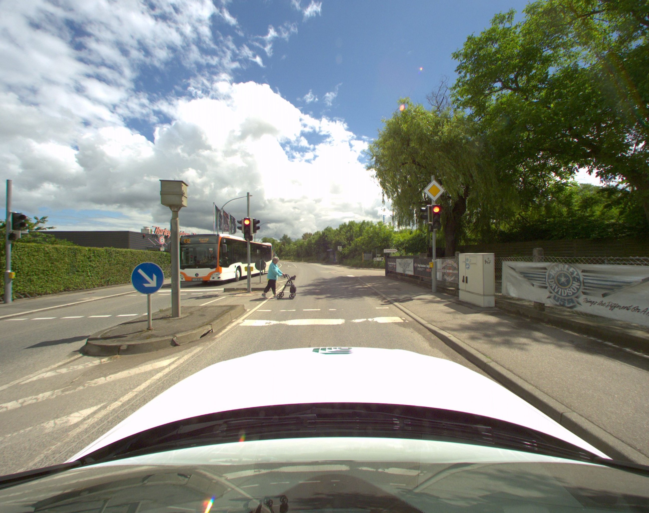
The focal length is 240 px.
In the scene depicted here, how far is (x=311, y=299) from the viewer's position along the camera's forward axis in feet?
28.0

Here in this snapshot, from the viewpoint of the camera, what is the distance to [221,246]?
44.8 ft

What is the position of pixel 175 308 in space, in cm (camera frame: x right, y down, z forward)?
(-418, 143, 659)

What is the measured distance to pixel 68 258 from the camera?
10619 millimetres

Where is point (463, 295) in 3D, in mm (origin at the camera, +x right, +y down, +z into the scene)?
(3897, 1164, 7052)

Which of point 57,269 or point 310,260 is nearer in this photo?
point 57,269

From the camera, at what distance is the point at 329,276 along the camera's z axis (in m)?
18.1

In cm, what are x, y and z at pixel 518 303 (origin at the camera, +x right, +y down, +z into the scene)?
(449, 112, 576)

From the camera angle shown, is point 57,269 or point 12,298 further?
point 57,269

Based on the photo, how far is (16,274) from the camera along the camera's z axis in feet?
27.7

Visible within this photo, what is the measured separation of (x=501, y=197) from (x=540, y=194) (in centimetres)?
559

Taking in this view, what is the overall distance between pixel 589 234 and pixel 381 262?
71.6 feet

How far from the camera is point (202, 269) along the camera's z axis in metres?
13.4

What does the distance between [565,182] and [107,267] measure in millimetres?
28465

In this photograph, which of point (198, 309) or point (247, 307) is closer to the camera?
point (198, 309)

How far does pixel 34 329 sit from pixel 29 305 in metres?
4.37

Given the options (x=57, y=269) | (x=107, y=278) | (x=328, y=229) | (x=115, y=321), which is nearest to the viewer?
(x=115, y=321)

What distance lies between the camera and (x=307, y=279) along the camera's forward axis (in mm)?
16167

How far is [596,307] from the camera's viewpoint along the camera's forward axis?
389 cm

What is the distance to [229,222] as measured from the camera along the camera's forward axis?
33.3 meters

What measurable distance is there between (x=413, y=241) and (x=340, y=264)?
14267 millimetres

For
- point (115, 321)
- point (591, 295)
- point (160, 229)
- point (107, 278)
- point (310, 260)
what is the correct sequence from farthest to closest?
point (310, 260)
point (160, 229)
point (107, 278)
point (115, 321)
point (591, 295)

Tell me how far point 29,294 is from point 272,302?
31.2 feet
